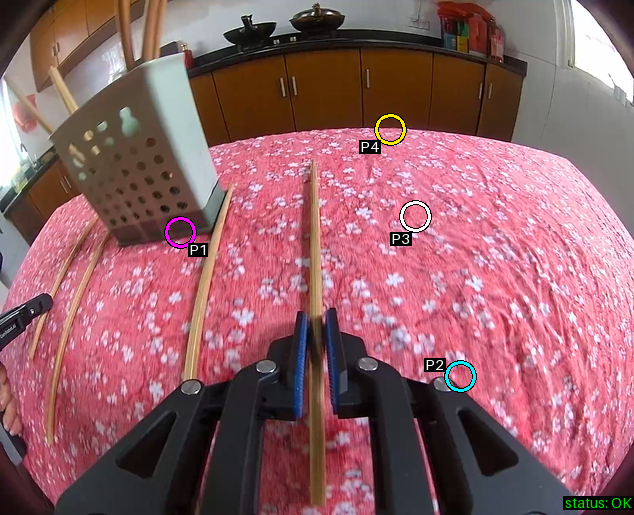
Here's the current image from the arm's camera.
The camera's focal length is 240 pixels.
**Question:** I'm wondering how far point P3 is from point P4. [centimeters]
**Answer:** 19.3 centimetres.

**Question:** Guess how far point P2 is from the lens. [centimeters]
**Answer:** 10.0 centimetres.

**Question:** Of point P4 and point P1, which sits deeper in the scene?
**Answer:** Point P4.

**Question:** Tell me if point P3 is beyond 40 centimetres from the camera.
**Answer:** No.

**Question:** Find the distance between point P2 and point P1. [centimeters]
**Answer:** 22.8 centimetres.

